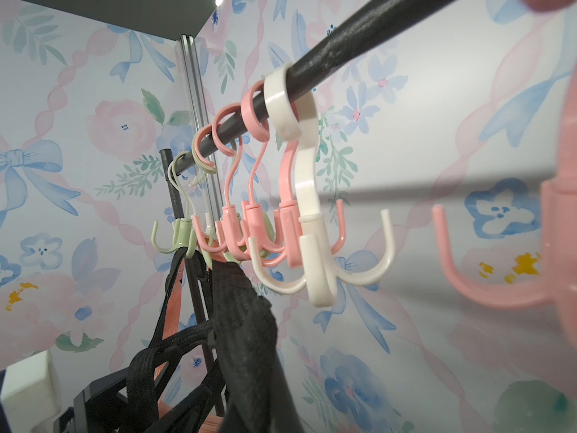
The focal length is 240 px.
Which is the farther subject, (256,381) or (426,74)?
(426,74)

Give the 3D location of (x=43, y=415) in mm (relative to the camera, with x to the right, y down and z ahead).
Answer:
(-142, 108, 126)

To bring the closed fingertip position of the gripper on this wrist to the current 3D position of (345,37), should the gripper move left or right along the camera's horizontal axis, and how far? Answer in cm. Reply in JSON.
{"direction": "right", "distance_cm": 3.3}

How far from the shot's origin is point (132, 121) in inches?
22.42

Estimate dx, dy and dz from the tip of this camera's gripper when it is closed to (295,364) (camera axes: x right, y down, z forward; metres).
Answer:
(0.022, 0.278, 0.484)

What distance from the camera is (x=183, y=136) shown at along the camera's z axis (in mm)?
658

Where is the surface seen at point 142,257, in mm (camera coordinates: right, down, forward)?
(-375, 97, 583)

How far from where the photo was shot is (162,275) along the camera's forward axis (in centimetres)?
61.9

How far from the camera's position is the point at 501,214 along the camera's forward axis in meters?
0.28

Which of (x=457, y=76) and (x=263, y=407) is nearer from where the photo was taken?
(x=263, y=407)

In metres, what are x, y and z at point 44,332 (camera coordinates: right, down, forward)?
(-0.508, 0.226, 0.455)

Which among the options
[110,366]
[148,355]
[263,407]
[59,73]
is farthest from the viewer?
[110,366]

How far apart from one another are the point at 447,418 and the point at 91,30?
0.94 m

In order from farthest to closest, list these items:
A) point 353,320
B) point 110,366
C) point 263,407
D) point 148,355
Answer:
point 110,366 > point 353,320 > point 148,355 > point 263,407

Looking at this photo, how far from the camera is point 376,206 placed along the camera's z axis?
374 mm

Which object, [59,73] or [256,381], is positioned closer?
[256,381]

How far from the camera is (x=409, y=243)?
0.35 meters

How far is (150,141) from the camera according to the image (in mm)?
598

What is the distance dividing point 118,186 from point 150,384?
490 mm

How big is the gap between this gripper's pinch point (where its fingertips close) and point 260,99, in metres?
0.13

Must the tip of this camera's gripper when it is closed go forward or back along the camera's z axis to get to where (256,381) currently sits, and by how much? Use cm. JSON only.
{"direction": "back", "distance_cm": 2.5}

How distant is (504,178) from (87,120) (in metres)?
0.73

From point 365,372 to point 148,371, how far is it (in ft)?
1.20

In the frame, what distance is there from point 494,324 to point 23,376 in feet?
1.37

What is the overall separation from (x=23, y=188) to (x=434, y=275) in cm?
73.0

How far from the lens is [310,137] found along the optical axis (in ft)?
0.51

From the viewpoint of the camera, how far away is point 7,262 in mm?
417
